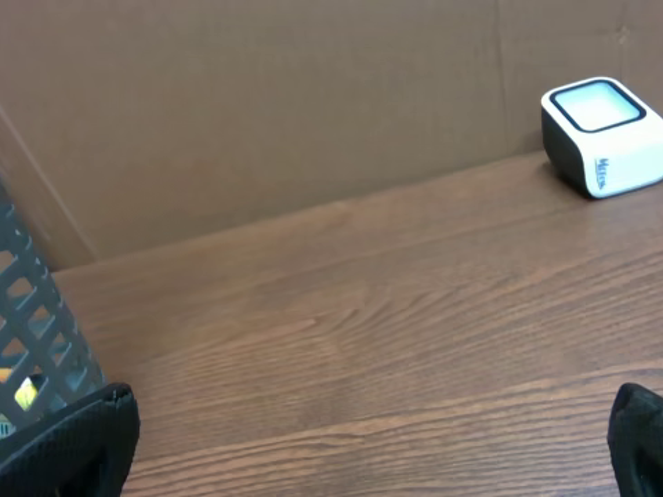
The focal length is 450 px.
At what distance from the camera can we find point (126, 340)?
48.1 cm

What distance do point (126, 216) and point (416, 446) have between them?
1.949 ft

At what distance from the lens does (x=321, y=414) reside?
0.316 m

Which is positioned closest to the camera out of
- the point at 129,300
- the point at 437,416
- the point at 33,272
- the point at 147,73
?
the point at 33,272

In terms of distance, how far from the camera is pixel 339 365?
1.156 feet

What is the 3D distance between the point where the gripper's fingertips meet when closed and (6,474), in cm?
5.9

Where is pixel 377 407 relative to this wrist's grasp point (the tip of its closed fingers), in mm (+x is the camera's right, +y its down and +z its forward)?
(26, 75, 210)

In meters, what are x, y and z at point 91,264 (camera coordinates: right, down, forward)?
(-0.359, 0.024, 0.702)

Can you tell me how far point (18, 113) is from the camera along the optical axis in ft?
2.132

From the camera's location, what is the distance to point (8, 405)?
8.47 inches

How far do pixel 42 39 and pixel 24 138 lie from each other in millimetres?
149

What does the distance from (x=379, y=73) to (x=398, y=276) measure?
283mm

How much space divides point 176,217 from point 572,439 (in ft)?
1.995

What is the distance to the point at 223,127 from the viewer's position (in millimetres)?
624

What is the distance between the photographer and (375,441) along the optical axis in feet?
0.929

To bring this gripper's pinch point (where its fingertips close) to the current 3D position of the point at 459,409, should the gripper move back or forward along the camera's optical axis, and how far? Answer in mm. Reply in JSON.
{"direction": "forward", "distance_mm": 188}

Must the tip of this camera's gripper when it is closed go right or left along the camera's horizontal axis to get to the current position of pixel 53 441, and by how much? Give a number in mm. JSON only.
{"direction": "left", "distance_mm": 51}

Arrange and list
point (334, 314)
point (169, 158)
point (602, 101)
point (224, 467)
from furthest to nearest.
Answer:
point (169, 158) > point (602, 101) > point (334, 314) > point (224, 467)

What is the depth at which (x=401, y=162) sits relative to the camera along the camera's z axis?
2.030 feet

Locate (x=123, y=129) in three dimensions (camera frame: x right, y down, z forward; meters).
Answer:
(-0.286, -0.165, 0.643)

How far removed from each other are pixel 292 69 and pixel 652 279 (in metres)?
0.463

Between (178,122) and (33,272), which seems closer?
(33,272)

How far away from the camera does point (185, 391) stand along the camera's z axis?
1.255 ft

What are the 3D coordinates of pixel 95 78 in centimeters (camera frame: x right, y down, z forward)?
(-30.7, -22.4, 61.0)

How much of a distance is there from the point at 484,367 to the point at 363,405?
8.8cm

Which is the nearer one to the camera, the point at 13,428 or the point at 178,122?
the point at 13,428

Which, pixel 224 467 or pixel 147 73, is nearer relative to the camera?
pixel 224 467
